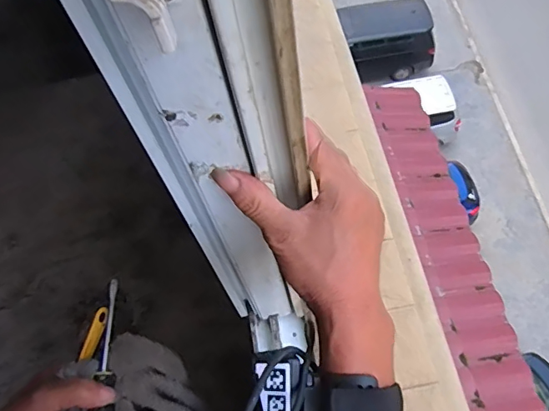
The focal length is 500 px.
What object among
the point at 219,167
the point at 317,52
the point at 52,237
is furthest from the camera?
the point at 52,237

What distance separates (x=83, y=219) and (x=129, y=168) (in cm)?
21.6

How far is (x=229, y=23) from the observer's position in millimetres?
234

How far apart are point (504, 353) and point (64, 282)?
1.273 m

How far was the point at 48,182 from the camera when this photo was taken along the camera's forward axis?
1738mm

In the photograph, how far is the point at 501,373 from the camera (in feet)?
4.107

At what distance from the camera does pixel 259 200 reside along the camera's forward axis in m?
0.344

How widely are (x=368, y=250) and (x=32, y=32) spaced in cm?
193.4

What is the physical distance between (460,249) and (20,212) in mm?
1415

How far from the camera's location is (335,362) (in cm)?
32.5

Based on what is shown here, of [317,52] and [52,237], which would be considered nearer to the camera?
[317,52]

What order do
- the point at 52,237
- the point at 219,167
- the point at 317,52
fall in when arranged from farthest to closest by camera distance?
the point at 52,237
the point at 317,52
the point at 219,167

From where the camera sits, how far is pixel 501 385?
48.57 inches

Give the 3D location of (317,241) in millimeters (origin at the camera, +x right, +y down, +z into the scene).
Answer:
(30, 25, 339)

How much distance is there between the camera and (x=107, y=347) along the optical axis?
50.9cm

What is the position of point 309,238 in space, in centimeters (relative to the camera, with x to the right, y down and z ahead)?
(2.5, 2.3, 34.0)

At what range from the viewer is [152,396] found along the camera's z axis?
56.5 cm

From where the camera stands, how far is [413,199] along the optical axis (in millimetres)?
1524

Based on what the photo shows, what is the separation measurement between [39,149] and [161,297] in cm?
75.7

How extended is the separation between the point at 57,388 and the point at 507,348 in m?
1.187

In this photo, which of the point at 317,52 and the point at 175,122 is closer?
the point at 175,122

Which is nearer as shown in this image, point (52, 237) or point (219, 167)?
point (219, 167)

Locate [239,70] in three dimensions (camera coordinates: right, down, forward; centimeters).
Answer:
(-1.7, -6.9, 25.7)
